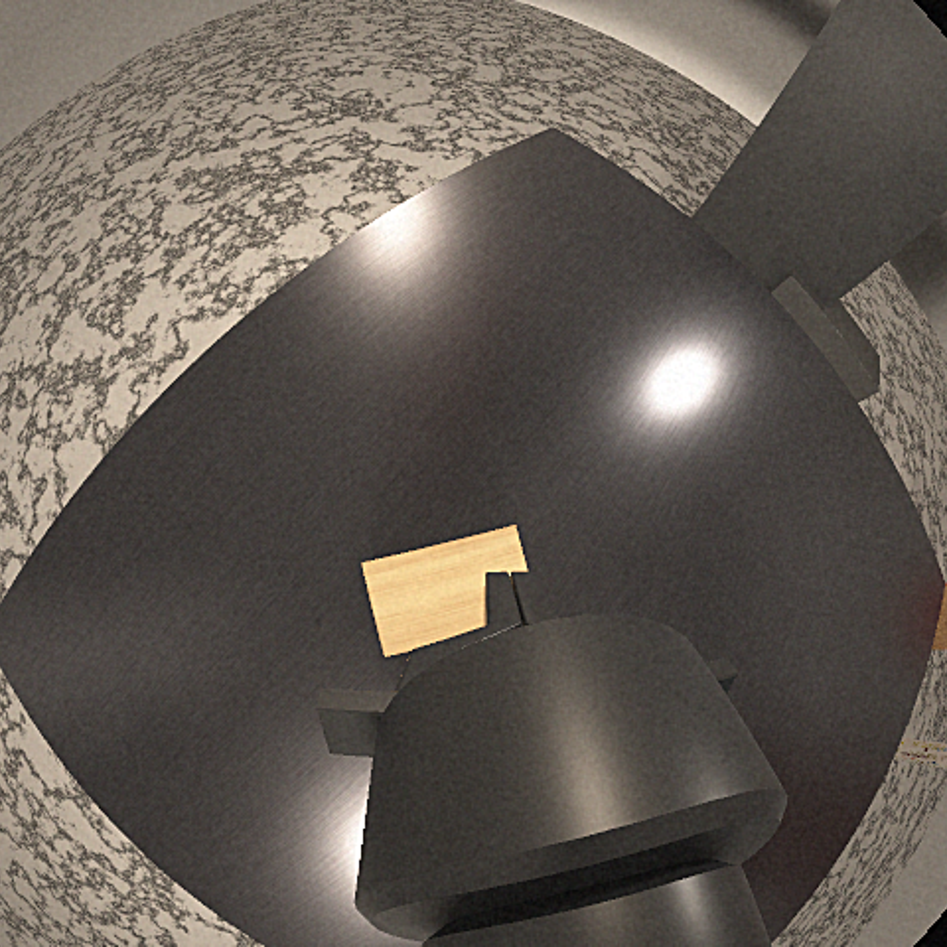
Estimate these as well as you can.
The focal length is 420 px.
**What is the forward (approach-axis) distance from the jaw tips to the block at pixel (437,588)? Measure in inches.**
around 1.8 inches

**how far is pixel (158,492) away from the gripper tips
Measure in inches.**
around 8.7 inches

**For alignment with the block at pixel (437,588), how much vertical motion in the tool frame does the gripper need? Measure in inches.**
1.3 inches down

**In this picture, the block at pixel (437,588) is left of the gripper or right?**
left

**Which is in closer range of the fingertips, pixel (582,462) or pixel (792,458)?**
pixel (582,462)

